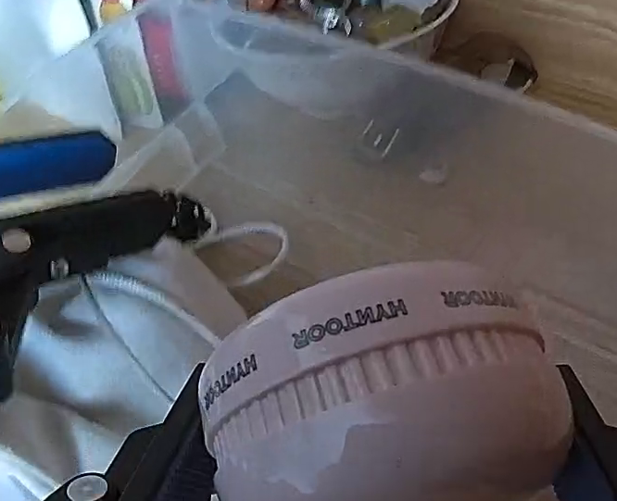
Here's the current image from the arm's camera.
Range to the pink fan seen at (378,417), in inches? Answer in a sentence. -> Seen from the camera, the pink fan seen at (378,417) lies at a depth of 2.8 inches.
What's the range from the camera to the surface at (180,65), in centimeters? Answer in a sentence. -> The camera is separated from the surface at (180,65) by 22.7 centimeters.
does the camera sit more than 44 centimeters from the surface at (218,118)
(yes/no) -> no
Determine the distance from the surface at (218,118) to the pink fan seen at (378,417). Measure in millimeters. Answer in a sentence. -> The actual distance between the surface at (218,118) and the pink fan seen at (378,417) is close to 201 millimeters.
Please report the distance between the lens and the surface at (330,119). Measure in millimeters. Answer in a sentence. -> From the viewpoint of this photo, the surface at (330,119) is 211 millimeters away.
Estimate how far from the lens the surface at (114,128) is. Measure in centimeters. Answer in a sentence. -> In this image, the depth of the surface at (114,128) is roughly 27.6 centimeters.
